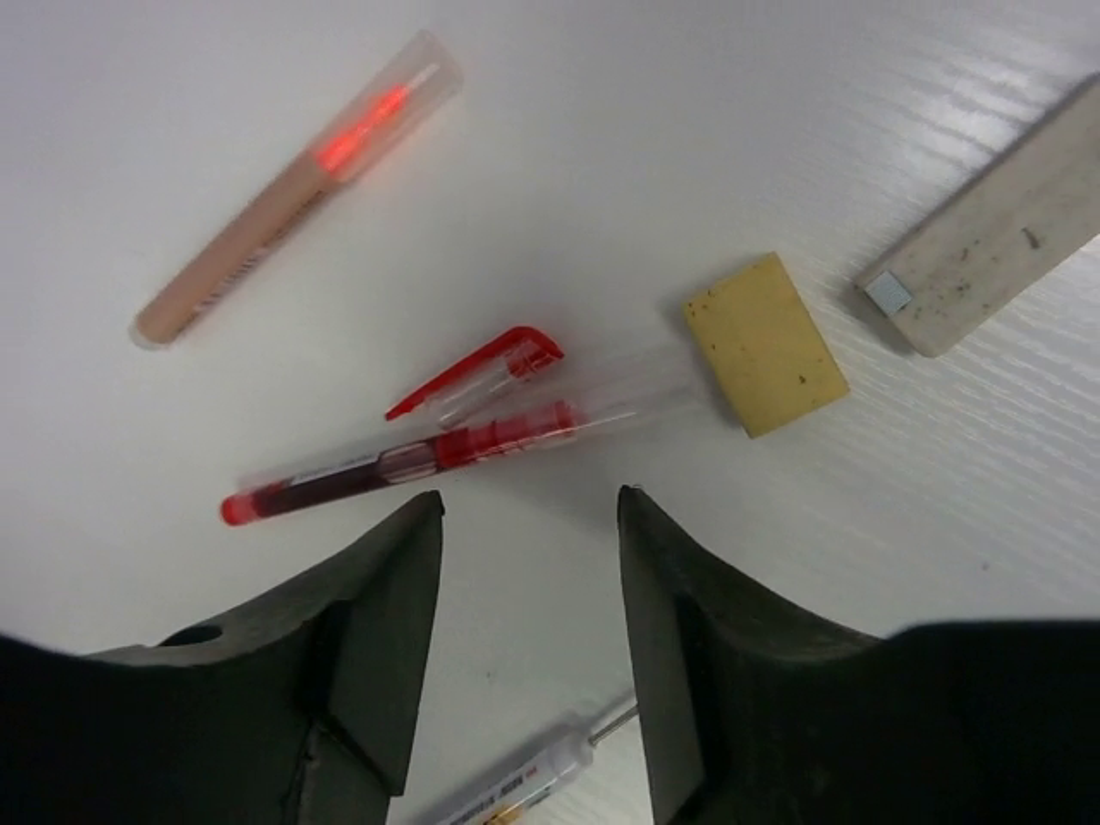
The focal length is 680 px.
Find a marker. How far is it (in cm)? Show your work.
Pixel: (421, 76)
Edge pixels: (273, 179), (309, 215)
Size in pixels = √((309 − 273)² + (215 − 179)²) = 51 px
Real size ≈ 1.2 cm
Distance from the camera = focal length × real size / size in pixels = 680 × 1.2 / 51 = 16.0 cm
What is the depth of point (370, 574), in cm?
9.8
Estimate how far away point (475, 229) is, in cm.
15.8
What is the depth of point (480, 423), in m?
0.17
